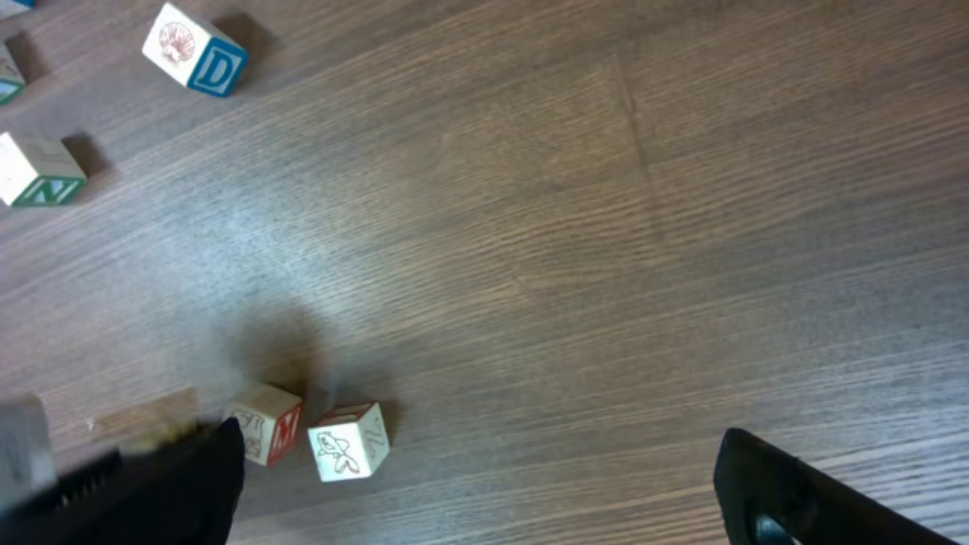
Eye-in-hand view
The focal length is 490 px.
If the arm adds an item to the left end of the row formed by the green-faced cube at 41,174 and the pale wooden cube at 193,52, which one does it go next to, the green-faced cube at 41,174 or the pale wooden cube at 193,52? -> the green-faced cube
If my eyes are on the green-faced cube at 41,174 and I'm where the camera is, should I glance left or right to spot the pale wooden cube at 193,52? -> right
